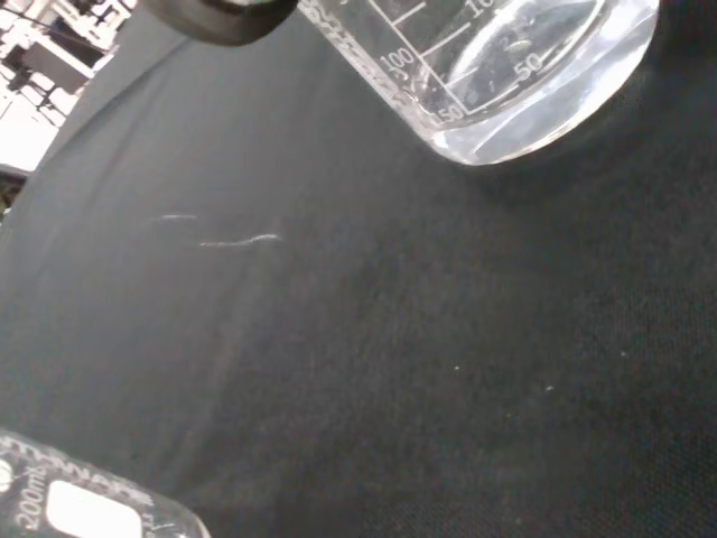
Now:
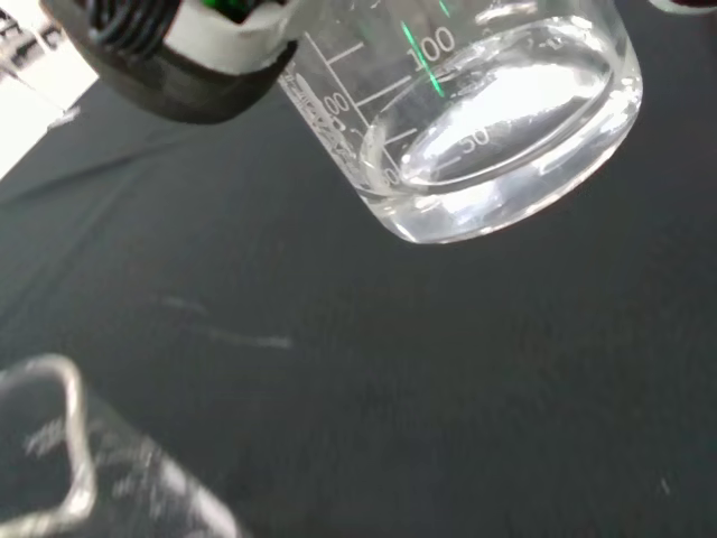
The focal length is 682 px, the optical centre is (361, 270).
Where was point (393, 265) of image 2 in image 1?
hidden
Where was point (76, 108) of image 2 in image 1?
[116, 45]
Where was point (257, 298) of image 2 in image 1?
[250, 184]
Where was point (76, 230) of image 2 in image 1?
[102, 164]
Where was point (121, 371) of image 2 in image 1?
[119, 308]
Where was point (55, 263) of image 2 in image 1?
[81, 205]
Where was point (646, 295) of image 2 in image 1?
out of view
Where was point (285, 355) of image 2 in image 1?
[275, 247]
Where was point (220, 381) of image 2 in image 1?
[207, 298]
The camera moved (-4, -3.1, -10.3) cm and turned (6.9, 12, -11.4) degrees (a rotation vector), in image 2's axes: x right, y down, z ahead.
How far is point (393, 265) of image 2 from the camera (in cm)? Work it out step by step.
In image 1: hidden, so can't triangulate
Depth by eye ≈ 33.3 cm
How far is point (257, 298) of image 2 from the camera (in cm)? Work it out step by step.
In image 1: (250, 184)
Lens distortion: small
Without the rotation = (250, 184) rotated by (-6.9, -12, 11.4) degrees = (111, 228)
Parallax in x = 111 − 257 = -146 px
Pixels from centre = 111 − 361 = -250 px
Depth = (focal length × move right − pixels from centre × move ahead) / parallax = (682 × (-4) − (-250) × (-10.3)) / (-146) = (-2728 − 2575) / (-146) = -5303 / (-146) = 36.3 cm
